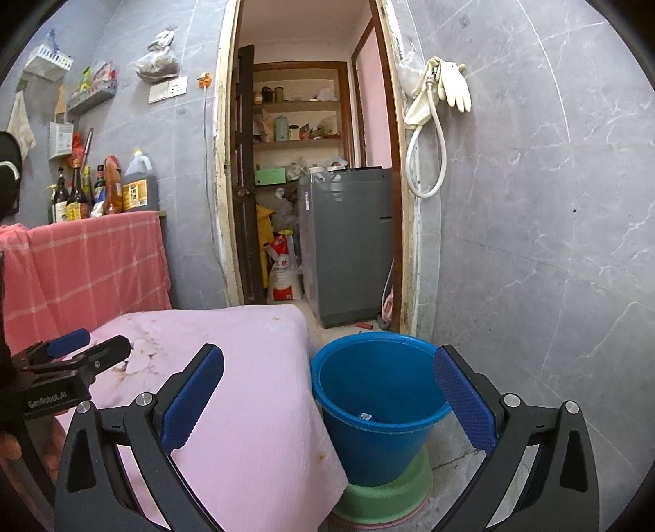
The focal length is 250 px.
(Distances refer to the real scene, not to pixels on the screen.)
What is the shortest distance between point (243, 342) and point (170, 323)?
203 millimetres

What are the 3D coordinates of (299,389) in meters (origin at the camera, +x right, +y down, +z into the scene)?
(-0.029, 0.131, 0.261)

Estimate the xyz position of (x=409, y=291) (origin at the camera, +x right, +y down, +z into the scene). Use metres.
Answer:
(0.357, 0.081, 1.026)

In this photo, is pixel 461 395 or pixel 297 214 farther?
pixel 297 214

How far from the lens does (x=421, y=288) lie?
1.006m

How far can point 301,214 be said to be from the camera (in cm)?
155.9

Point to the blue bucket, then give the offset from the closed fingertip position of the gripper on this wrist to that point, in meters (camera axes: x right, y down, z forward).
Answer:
(381, 434), offset (0.077, 0.187, 0.160)

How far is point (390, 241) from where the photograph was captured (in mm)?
1342

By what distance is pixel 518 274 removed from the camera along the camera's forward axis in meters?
0.543

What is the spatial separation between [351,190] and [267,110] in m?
1.334

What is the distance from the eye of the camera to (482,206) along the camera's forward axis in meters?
0.666

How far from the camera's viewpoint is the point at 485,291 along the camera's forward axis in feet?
2.286

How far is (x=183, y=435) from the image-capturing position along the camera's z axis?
0.203 ft

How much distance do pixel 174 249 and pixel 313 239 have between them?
69.4 centimetres

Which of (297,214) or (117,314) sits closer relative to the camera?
(117,314)

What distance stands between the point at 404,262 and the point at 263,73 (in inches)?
81.66

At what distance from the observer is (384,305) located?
1.389 m

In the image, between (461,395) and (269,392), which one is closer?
(461,395)
